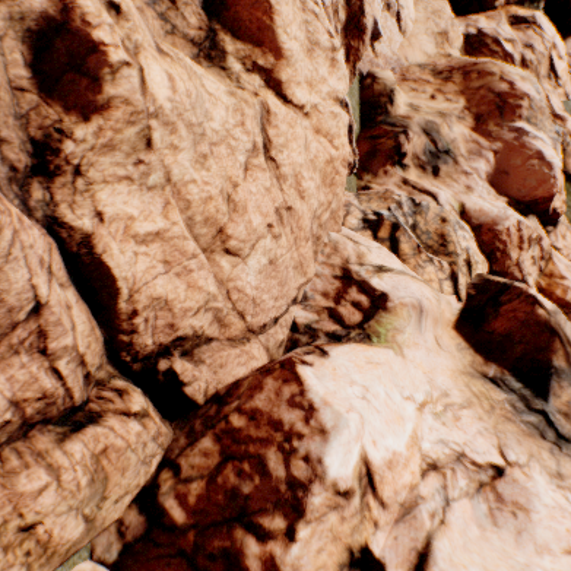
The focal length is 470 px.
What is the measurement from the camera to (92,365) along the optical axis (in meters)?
6.09

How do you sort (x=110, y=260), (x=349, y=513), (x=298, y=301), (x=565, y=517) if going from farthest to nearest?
(x=298, y=301) → (x=565, y=517) → (x=110, y=260) → (x=349, y=513)

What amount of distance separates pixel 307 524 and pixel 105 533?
2521 millimetres

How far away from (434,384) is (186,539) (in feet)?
15.8

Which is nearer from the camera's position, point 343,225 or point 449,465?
point 449,465

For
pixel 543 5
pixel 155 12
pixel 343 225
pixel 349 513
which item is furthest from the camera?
pixel 543 5

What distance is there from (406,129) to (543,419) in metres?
8.50

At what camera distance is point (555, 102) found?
19.6 metres

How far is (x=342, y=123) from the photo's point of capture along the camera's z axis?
9333mm

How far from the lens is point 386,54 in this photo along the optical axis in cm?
1602

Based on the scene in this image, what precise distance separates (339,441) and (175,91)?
4.99 m

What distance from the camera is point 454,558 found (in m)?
5.53

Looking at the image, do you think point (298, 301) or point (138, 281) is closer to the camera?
point (138, 281)

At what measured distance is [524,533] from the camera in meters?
6.34

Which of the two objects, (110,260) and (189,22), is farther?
(189,22)

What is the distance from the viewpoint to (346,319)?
8588 millimetres

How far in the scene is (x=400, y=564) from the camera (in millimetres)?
5533

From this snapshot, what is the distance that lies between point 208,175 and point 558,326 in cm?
798

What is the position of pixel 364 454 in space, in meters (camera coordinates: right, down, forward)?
(1.01, 2.11, 5.81)

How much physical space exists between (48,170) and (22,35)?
1.46m

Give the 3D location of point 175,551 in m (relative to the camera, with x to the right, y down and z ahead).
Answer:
(-1.21, 3.04, 5.61)

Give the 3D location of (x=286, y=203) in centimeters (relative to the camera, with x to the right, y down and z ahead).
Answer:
(7, -145, 829)

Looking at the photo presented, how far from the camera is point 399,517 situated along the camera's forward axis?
5935 mm
